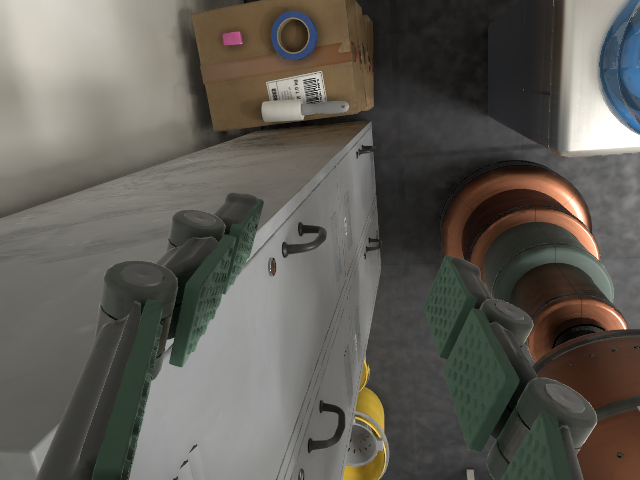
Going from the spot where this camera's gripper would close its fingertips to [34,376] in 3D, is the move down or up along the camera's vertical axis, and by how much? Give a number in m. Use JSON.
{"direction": "down", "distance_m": 0.064}

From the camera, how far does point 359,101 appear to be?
4.270 feet

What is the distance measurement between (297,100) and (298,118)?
4.4cm

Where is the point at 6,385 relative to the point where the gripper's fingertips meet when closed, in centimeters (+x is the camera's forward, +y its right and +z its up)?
(10.2, -18.2, -6.8)

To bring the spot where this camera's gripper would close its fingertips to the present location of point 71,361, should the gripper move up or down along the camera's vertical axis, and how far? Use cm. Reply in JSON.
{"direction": "down", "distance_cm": 5.9}

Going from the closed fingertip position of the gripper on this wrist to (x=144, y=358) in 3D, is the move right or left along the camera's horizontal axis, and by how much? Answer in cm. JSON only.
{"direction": "left", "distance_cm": 4.0}

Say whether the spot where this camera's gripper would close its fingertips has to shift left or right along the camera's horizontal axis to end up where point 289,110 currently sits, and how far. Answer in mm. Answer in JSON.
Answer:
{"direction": "left", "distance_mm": 85}

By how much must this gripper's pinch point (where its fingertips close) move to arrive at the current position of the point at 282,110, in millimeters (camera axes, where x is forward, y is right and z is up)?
(1067, -103, 340)

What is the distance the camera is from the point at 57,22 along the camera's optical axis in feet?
2.878

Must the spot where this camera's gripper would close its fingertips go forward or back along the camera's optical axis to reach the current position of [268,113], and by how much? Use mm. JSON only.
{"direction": "forward", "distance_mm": 1076}

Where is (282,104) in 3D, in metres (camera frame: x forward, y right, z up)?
(1.238, -0.095, 0.342)

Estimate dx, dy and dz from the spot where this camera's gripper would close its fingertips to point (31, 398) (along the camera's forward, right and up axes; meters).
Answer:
(0.086, -0.159, -0.070)

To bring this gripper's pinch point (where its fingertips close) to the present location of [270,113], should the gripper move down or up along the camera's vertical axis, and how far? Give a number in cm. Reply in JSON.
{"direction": "up", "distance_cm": 33.4}

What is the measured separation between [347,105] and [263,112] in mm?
214

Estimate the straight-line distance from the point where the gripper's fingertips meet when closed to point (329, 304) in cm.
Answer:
73.8

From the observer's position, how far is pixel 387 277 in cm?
208.6

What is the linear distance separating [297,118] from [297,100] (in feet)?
0.145

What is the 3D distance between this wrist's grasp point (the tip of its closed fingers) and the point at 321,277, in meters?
0.672

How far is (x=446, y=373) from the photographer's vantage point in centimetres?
15.1

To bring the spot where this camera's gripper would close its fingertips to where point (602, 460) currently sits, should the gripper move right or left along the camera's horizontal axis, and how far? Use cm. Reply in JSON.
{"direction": "right", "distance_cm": 31.5}
